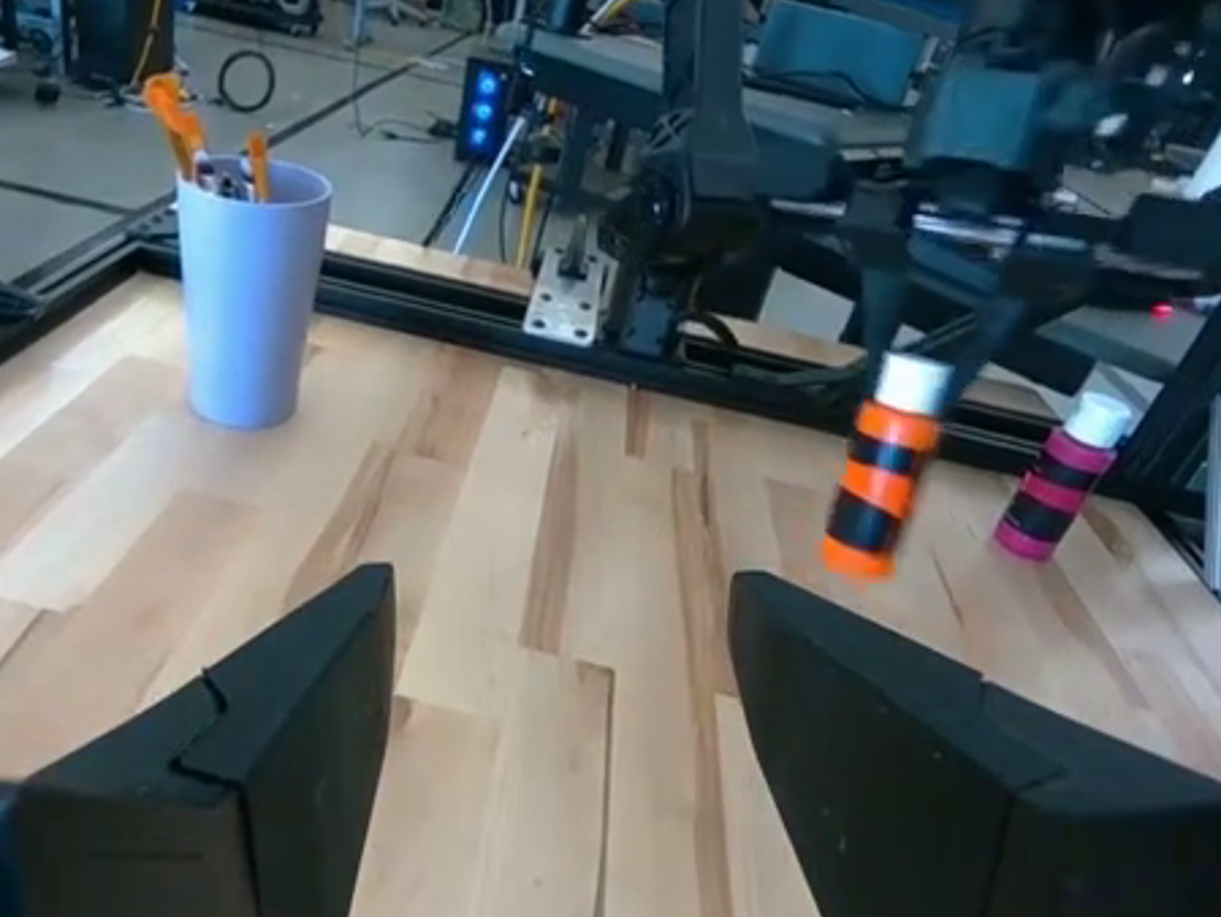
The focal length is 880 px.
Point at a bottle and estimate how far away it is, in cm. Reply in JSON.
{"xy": [1078, 457], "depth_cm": 49.0}
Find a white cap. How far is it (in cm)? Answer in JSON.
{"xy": [915, 375], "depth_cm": 37.0}
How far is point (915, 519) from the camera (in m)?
0.53
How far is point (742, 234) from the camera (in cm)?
54.4
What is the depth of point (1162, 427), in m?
0.58
